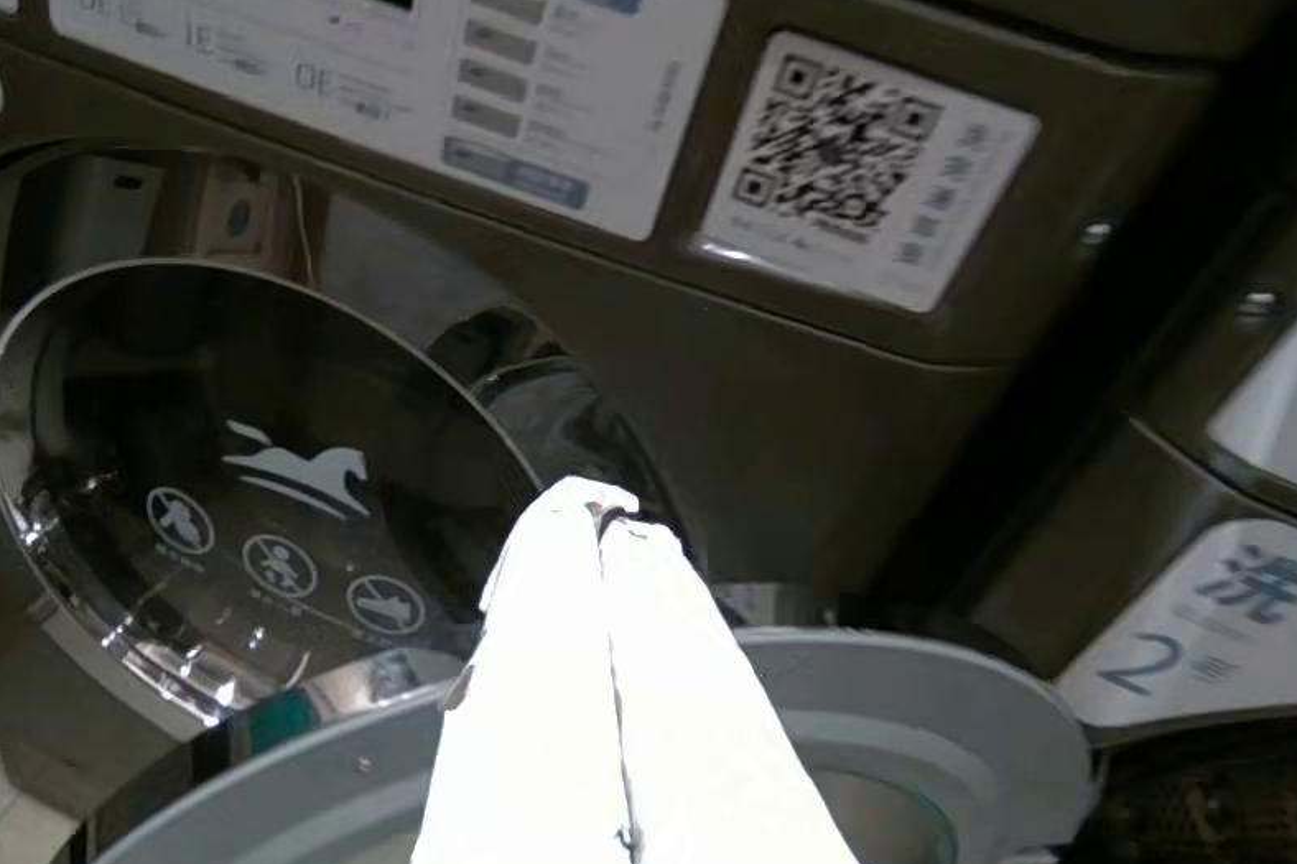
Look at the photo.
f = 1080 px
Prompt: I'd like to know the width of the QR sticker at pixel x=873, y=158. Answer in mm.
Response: 97 millimeters.

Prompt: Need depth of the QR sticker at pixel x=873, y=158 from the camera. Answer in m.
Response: 0.390 meters.

